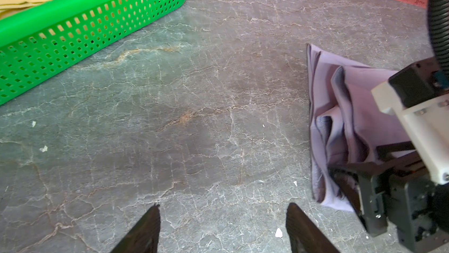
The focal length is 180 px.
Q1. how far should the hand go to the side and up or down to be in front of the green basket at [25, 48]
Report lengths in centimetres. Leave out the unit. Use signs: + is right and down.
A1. (-16.4, -6.4)

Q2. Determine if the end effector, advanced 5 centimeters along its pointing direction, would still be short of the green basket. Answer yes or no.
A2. Yes

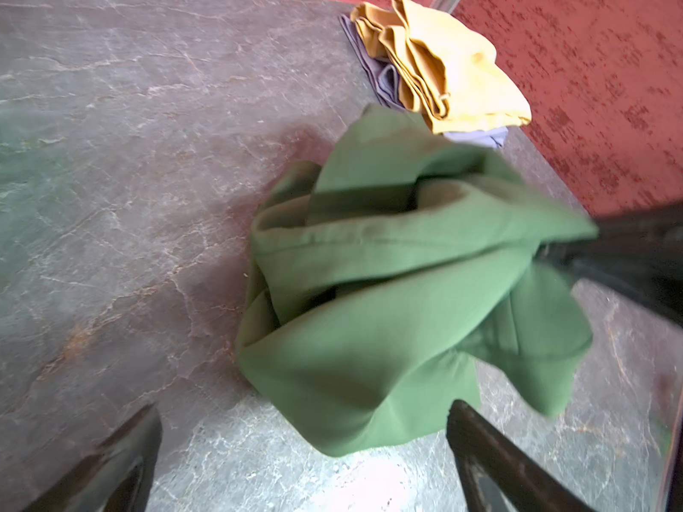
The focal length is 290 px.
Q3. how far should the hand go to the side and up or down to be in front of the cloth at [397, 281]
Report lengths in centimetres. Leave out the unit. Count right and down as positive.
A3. (3.6, -2.9)

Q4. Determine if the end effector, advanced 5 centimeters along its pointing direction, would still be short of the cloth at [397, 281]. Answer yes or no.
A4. No

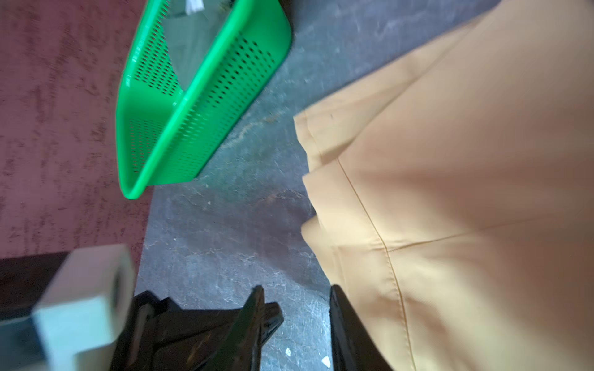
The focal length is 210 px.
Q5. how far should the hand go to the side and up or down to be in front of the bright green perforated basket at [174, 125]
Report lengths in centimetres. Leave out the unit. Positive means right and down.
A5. (-13.9, -3.4)

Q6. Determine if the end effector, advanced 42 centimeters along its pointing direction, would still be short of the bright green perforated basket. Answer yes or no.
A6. No

